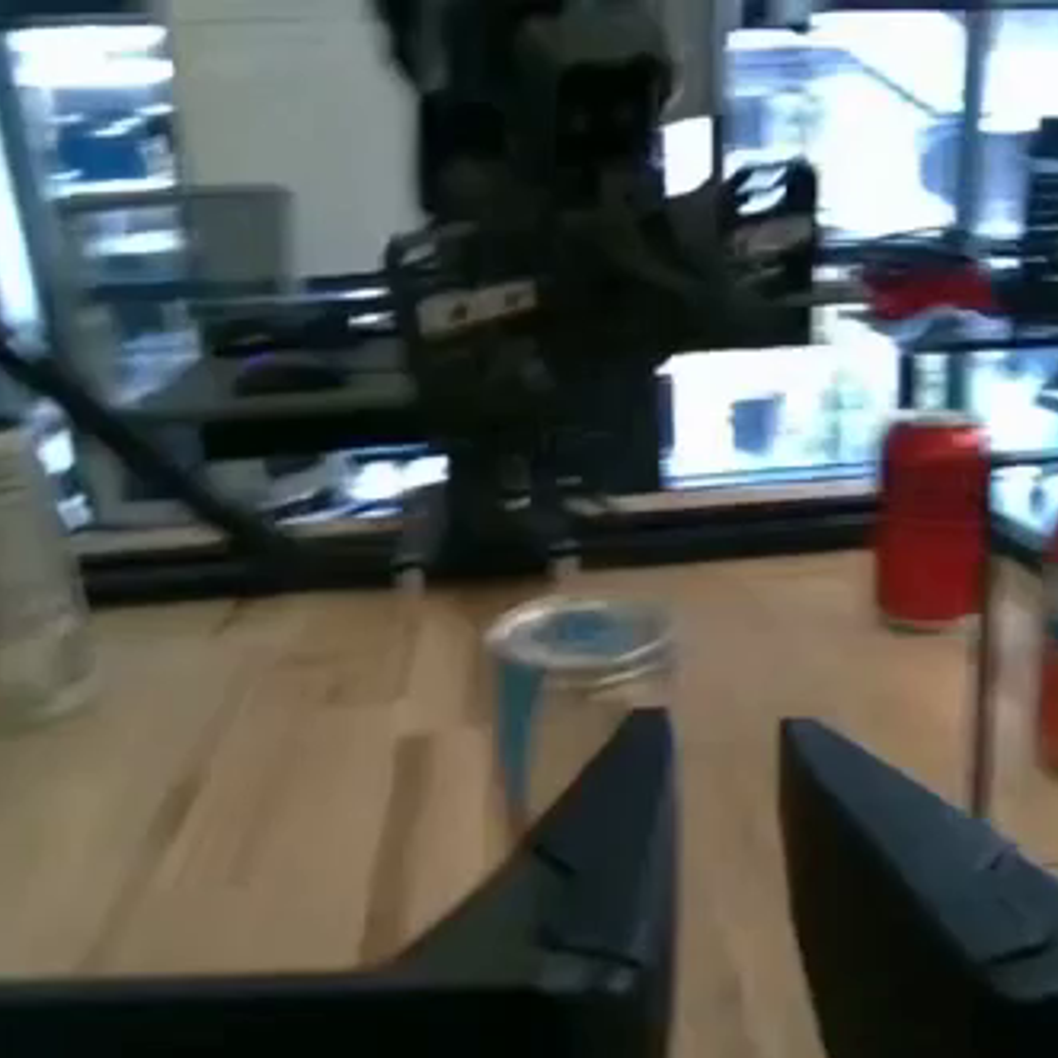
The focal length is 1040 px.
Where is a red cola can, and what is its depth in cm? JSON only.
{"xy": [928, 525], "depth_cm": 59.6}
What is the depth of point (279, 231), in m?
3.04
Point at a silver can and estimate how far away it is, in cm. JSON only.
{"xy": [4, 564], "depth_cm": 51.2}
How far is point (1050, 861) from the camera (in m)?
0.41
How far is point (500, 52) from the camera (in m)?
0.41
